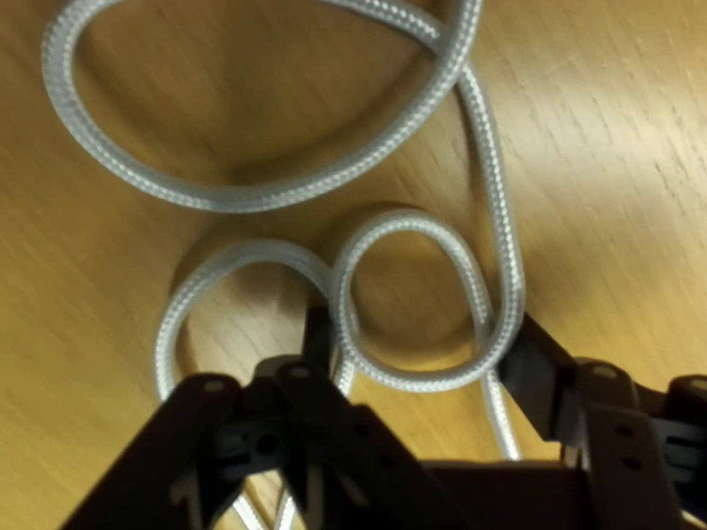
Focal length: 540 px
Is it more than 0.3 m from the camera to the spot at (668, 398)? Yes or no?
No

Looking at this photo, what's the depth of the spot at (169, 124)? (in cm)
14.9 cm

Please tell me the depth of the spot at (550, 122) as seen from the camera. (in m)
0.156 m

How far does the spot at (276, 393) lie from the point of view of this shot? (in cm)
11.9 cm

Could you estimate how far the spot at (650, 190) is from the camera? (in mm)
166 mm

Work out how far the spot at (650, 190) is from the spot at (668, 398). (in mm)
68 mm

